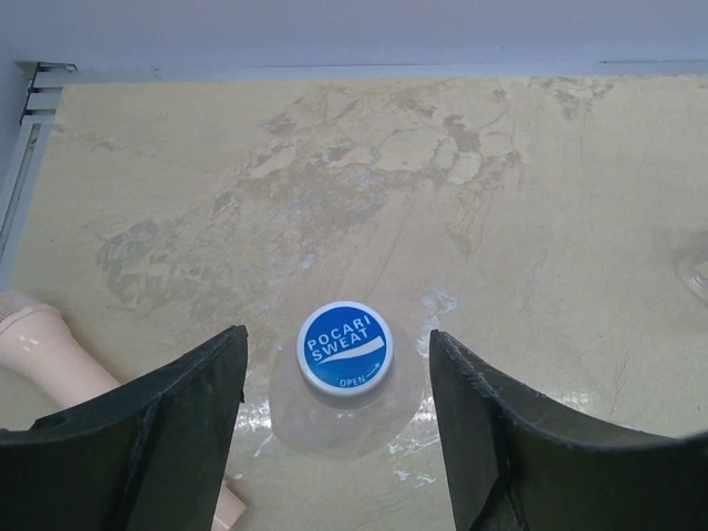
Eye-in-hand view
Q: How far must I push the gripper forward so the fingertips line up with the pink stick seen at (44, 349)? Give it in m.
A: That'd be 0.075 metres.
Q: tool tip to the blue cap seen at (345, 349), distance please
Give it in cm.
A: 2.3 centimetres in a straight line.
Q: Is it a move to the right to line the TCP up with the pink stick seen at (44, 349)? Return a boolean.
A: False
